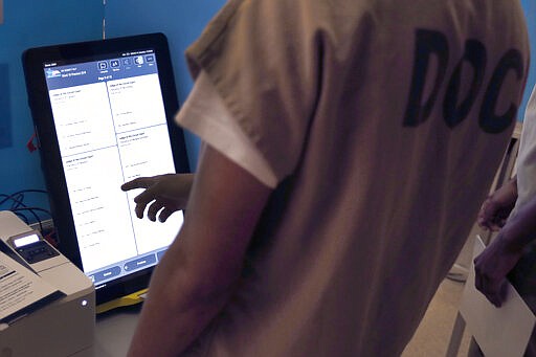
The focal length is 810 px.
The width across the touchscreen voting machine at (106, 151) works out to 0.3m.
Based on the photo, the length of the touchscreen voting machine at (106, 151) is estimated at 0.5m.
